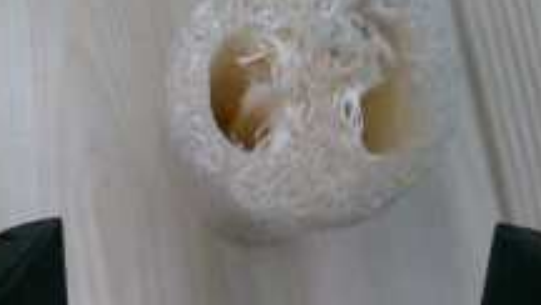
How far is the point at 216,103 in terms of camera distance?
0.121m

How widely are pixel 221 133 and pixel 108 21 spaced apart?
9.5cm

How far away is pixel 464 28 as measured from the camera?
21.0cm

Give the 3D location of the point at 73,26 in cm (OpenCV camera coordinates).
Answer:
(-7.0, -4.5, 19.3)

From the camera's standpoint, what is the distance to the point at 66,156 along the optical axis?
18.4cm

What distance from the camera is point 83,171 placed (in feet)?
0.603

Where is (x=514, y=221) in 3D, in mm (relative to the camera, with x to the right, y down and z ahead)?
(86, 25, 199)

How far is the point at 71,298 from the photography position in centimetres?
17.6

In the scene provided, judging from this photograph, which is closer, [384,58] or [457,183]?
[384,58]

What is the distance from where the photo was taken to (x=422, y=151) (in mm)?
117

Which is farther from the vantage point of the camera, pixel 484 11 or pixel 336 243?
pixel 484 11

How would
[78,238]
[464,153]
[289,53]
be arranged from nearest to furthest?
[289,53] < [78,238] < [464,153]

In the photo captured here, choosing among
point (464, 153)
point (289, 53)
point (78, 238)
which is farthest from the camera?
point (464, 153)

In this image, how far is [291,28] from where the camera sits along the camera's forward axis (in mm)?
115

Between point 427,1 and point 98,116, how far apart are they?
117 millimetres

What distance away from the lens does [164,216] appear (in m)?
0.185

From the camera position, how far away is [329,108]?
0.382 ft

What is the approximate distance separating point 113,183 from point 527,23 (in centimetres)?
16.1

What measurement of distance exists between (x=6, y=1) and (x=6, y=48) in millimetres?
18

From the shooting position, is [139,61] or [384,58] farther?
[139,61]

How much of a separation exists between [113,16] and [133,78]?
24mm

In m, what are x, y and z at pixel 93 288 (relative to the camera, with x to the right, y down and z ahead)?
(-0.060, 0.046, 0.177)

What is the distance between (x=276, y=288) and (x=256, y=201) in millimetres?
80
